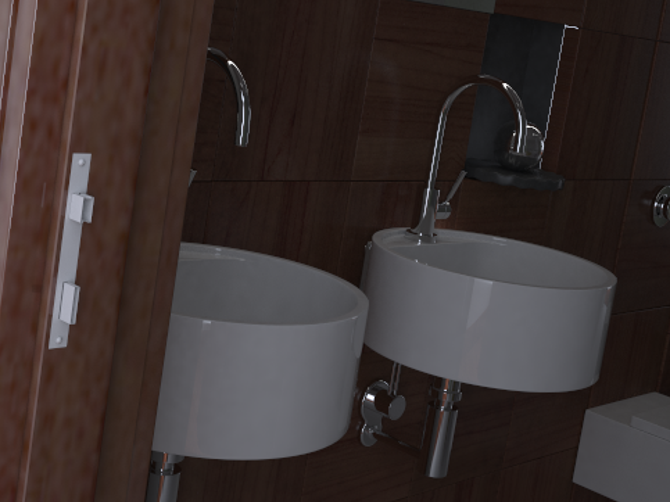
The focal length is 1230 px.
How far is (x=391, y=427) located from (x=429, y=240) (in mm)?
400

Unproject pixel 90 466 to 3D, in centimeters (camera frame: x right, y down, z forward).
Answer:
(-18, 16, 90)

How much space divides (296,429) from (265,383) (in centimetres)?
8

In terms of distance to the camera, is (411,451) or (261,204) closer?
(261,204)

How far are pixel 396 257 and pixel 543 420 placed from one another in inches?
37.1

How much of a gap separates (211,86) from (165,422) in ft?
1.88

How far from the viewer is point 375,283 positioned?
203 centimetres

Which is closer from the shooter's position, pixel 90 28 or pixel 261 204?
pixel 90 28

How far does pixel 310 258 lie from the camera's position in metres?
2.07

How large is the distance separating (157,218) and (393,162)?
1.27m

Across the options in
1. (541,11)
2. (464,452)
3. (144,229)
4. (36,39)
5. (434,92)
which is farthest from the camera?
(464,452)

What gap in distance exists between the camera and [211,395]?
1.45m

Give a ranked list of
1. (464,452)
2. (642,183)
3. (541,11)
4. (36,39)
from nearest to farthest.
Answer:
(36,39) → (541,11) → (464,452) → (642,183)

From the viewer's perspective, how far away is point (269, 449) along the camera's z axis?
149cm

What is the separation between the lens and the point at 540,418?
2753 mm

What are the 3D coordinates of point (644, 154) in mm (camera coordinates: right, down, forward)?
(704, -220, 2803)

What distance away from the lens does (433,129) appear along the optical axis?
2159 millimetres

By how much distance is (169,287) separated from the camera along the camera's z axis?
0.96 m

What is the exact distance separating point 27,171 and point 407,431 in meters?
1.67

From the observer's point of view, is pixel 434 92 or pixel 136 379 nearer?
pixel 136 379

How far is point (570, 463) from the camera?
2.91 meters

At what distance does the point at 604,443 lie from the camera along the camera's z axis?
286 cm

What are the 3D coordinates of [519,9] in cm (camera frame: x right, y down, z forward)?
(35, -46, 233)
